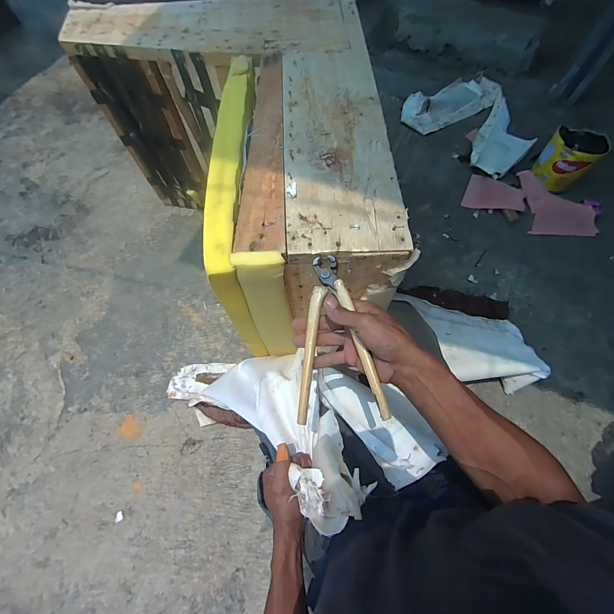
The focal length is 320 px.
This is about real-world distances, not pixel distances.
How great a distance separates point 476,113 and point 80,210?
60.00 inches

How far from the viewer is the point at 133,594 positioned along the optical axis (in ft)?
2.184

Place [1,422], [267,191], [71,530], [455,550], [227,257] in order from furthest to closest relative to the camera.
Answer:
1. [1,422]
2. [71,530]
3. [267,191]
4. [227,257]
5. [455,550]

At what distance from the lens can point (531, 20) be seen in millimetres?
1173

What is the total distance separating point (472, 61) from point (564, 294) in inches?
41.91

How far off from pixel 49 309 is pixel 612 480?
1.537 metres

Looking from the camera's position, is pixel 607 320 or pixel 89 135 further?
pixel 89 135

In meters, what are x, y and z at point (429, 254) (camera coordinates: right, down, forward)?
(0.395, -0.170, 1.018)

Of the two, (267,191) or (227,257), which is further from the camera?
(267,191)

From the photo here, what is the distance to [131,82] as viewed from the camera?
2.377 feet

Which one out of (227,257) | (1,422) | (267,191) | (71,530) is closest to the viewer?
(227,257)

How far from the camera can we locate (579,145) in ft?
3.381

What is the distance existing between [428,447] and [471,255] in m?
0.728

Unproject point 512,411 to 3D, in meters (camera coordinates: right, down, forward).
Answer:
(0.520, 0.266, 0.799)

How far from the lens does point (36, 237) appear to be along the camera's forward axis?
1.057 metres

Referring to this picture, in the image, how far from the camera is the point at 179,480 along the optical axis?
76.0 centimetres

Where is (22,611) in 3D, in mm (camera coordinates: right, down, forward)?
(-591, 631, 654)

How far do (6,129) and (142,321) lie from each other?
108.5 cm

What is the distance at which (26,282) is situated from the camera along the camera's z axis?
3.240 ft

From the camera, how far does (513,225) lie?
1043mm

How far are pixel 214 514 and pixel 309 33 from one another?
1.078 meters

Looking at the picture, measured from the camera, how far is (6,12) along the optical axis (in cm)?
143.6

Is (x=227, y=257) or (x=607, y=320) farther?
(x=607, y=320)
